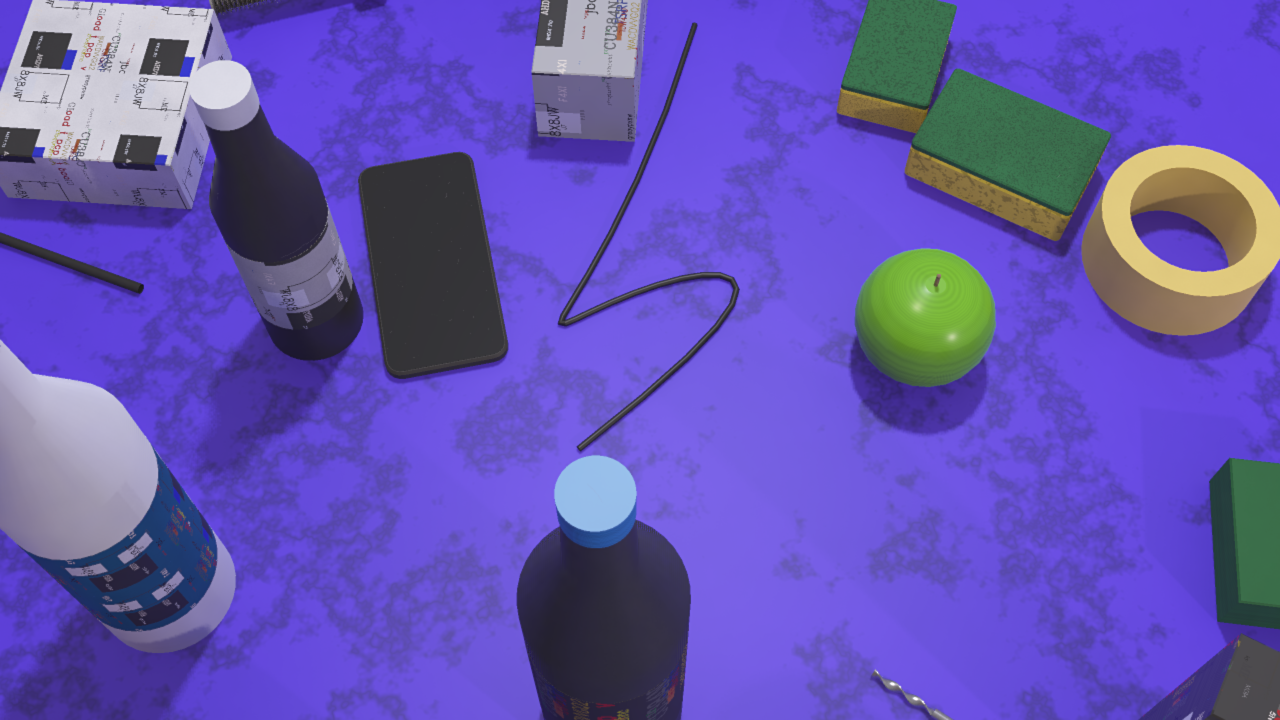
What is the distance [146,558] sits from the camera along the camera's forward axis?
2.343 feet

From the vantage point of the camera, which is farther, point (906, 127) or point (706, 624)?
point (906, 127)

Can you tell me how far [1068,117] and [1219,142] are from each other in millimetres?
116

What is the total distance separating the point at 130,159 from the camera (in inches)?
35.85

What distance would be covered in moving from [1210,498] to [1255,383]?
0.285ft

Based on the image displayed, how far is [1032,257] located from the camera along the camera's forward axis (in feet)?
3.060

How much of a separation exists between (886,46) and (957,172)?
10.5 cm

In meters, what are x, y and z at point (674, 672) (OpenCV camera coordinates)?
(0.016, 0.142, 0.663)

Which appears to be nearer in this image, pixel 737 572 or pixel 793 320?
pixel 737 572

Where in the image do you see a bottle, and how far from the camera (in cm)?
[275, 221], 77.3 cm

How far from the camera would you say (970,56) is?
1.009 meters

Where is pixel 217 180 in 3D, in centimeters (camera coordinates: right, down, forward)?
(-22.1, -9.4, 76.3)

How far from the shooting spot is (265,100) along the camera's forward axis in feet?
3.262

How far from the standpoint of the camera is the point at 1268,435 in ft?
2.866

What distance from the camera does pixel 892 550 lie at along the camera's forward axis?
84.1 cm

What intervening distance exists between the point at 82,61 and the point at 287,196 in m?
0.273

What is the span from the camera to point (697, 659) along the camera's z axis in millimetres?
811

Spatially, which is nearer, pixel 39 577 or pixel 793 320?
pixel 39 577
